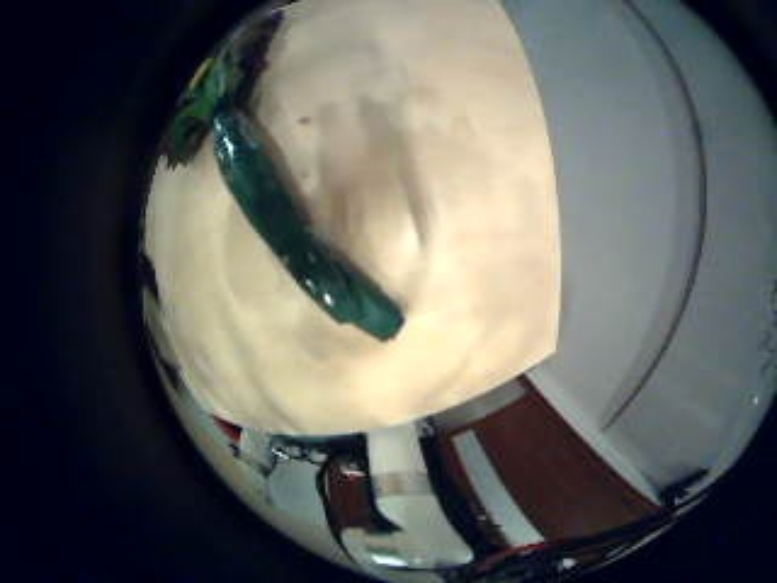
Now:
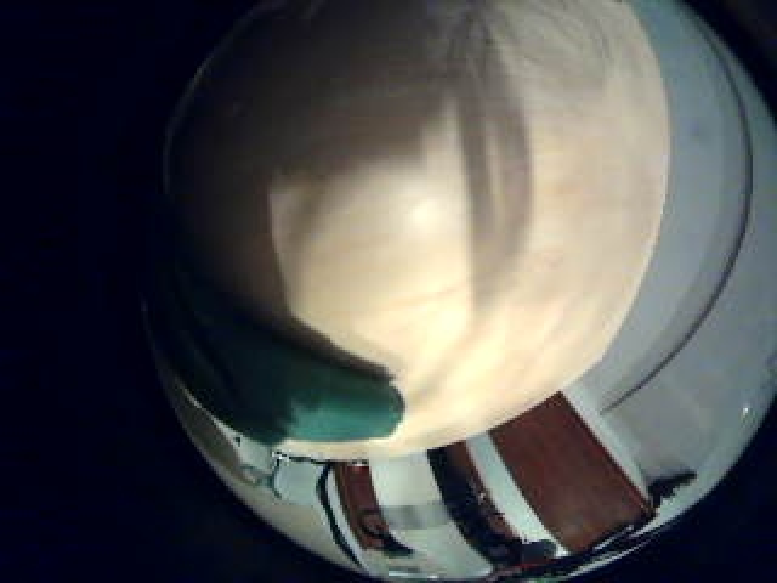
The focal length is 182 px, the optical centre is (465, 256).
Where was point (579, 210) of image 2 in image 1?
[473, 233]
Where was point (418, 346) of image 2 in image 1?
[412, 287]
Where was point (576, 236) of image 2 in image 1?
[475, 244]
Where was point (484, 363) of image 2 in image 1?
[442, 306]
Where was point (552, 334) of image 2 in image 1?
[481, 297]
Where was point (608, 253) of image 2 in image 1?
[504, 253]
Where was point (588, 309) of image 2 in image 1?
[505, 287]
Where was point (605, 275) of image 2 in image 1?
[509, 266]
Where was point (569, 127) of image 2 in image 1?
[462, 205]
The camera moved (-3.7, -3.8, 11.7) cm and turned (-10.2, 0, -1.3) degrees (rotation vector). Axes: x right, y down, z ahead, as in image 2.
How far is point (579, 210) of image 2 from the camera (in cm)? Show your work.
In image 1: (473, 233)
Lens distortion: too large to triangulate
Depth: about 6.5 cm
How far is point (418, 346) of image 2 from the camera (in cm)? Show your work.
In image 1: (412, 287)
Lens distortion: small
Without the rotation = (412, 287) rotated by (10.2, 0, 1.3) degrees = (412, 253)
Shift in y = 253 - 346 = -93 px
Pixels from centre = 253 - 256 = -3 px
Depth = (focal length * move down - pixels from centre * move ahead) / shift = (182 * (-3.8) - (-3) * 11.7) / (-93) = (-691.6 - (-35.1)) / (-93) = -656.5 / (-93) = 7.1 cm
